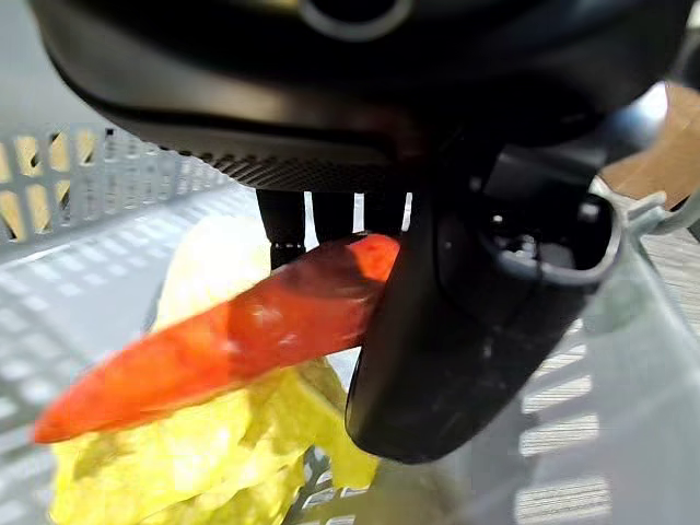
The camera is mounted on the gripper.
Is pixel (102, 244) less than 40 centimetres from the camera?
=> yes
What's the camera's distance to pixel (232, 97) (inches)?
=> 2.0 inches
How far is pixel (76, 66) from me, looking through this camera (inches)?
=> 1.9 inches
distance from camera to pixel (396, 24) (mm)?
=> 41 millimetres
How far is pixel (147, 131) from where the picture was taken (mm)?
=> 60 millimetres
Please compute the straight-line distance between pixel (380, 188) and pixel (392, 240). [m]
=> 0.028 metres
